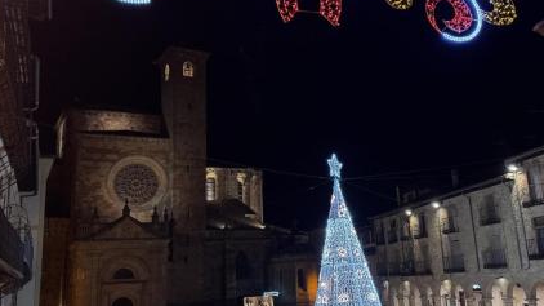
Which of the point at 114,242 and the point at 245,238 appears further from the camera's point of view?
the point at 245,238

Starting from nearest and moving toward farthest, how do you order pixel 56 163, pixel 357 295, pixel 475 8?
pixel 475 8 < pixel 357 295 < pixel 56 163

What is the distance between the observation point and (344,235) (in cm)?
1750

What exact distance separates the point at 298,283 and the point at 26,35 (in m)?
38.9

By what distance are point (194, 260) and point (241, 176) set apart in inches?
460

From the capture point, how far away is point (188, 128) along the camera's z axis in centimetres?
4442

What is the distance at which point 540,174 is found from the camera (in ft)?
91.5

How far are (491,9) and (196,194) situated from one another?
3575 cm

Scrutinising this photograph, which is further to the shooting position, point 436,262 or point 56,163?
point 56,163

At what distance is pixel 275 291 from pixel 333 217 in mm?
28848

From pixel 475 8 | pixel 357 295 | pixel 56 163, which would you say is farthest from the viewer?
pixel 56 163

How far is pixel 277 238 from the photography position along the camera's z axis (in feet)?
160

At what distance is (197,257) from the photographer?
139 ft

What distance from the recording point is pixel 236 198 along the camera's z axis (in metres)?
51.0

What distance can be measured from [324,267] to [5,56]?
11884 millimetres

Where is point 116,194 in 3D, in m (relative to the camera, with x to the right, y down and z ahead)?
(-11.43, 3.02, 41.54)

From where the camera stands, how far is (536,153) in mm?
27713

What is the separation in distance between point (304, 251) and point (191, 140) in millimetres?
13571

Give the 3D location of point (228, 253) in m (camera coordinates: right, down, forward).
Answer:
(-3.34, 7.84, 43.79)

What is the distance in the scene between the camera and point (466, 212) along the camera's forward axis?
33719 mm

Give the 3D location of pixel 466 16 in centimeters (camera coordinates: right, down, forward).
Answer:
(323, -227, 898)

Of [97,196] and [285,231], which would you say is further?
[285,231]

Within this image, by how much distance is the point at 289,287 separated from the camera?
4581 cm
